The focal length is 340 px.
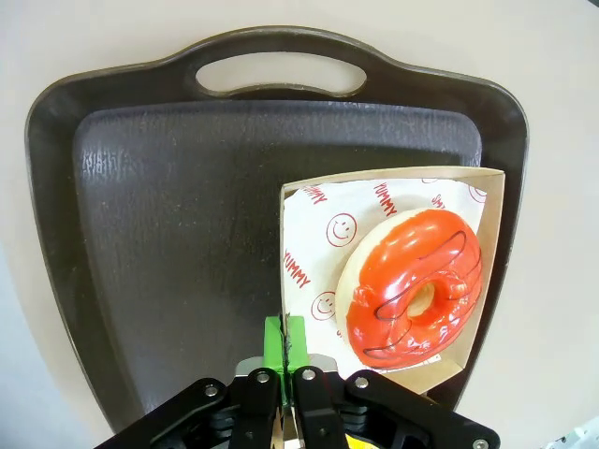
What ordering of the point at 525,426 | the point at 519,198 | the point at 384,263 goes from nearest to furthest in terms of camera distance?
the point at 384,263, the point at 519,198, the point at 525,426

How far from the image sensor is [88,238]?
0.190 metres

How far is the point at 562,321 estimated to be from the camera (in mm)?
263

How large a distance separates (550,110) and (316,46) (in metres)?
0.188

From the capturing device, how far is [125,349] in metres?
0.220

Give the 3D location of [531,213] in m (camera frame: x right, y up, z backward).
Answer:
(0.182, 0.013, -0.216)

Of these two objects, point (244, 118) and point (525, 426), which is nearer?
point (244, 118)

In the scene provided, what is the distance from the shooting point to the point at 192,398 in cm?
8.7

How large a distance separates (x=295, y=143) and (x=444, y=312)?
12.5cm

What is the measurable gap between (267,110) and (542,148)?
0.659 ft

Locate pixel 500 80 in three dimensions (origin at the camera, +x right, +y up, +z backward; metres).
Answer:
(0.138, 0.101, -0.182)

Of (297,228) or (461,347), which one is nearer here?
(297,228)

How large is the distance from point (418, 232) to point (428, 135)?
7.1 cm

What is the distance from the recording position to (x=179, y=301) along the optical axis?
210 millimetres

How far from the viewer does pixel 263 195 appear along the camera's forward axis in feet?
0.633

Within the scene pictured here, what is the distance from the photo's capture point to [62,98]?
14.4 cm

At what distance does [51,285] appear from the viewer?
175 mm
